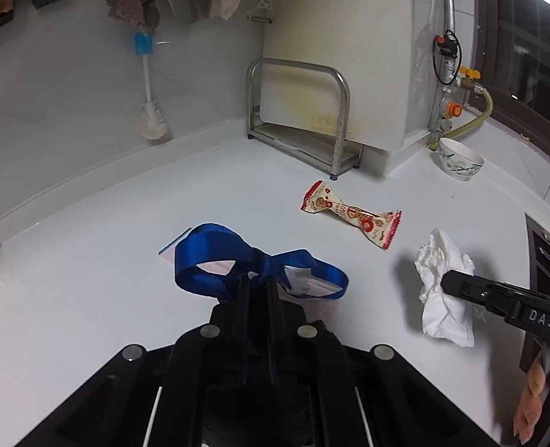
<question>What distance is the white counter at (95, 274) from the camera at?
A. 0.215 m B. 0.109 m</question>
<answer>A.</answer>
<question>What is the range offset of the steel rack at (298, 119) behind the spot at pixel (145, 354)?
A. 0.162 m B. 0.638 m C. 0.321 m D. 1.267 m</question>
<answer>C.</answer>
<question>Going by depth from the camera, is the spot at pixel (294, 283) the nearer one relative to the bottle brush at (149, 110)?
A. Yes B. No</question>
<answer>A.</answer>
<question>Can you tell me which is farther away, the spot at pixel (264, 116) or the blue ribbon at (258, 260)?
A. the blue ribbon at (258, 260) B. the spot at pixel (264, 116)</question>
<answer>B.</answer>
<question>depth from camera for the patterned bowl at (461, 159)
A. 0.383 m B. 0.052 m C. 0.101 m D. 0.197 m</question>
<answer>A.</answer>
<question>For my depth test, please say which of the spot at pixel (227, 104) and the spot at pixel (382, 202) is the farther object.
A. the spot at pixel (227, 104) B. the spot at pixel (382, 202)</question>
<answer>A.</answer>
